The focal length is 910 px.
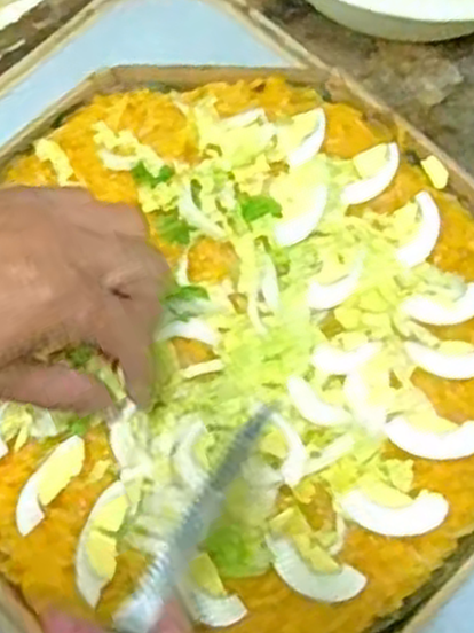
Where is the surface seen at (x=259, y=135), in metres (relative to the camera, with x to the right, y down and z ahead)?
(0.012, -0.096, 0.477)

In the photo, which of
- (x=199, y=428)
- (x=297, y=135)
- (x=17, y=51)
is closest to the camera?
(x=199, y=428)

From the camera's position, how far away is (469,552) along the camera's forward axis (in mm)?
432

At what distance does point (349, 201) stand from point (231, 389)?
117mm

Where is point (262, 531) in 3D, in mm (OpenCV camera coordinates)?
(11, 94, 417)

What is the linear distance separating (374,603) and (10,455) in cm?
18.0

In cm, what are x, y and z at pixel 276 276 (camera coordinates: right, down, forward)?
(2.0, -2.1, 46.5)

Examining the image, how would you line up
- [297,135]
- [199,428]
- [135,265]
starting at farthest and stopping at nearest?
[297,135]
[199,428]
[135,265]

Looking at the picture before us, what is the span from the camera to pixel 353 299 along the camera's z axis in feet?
1.501

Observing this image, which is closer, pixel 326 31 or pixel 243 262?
pixel 243 262

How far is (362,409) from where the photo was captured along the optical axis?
440 mm

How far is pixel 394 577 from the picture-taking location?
1.414ft

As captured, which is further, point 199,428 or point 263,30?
point 263,30

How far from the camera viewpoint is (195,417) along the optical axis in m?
0.438

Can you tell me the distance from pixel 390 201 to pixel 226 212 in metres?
0.087

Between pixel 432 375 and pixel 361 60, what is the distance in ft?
0.739

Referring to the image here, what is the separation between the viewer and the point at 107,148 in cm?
47.7

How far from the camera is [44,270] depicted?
346 millimetres

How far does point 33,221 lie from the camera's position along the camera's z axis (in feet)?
1.164

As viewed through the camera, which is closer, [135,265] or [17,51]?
[135,265]

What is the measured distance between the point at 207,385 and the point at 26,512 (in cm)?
10.0

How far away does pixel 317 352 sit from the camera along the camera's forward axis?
449 millimetres

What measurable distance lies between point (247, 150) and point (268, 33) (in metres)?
0.133
